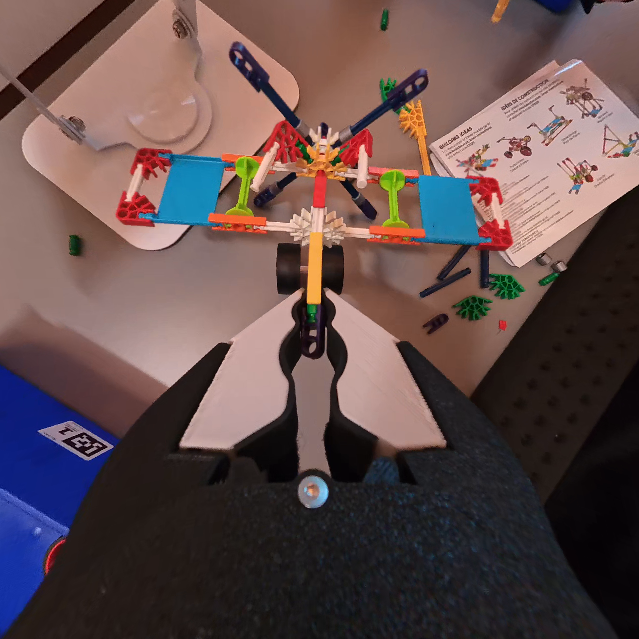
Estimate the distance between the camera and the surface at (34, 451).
165 mm

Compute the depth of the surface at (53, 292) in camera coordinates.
236 mm

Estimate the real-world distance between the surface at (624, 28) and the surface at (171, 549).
575 mm

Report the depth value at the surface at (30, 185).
243 mm

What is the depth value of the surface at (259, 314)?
248 mm

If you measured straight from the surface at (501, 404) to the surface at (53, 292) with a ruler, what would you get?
408 mm

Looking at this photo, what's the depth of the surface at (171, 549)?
44 mm

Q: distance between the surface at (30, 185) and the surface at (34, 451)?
233 mm

